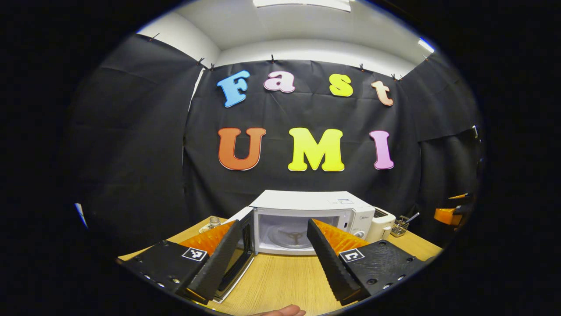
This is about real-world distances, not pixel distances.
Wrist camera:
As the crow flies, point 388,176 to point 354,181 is 27 cm.
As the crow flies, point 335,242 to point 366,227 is 35 cm.
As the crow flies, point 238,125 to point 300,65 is 73 cm.
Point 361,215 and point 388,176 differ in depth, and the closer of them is point 361,215.
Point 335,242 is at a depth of 9 cm.
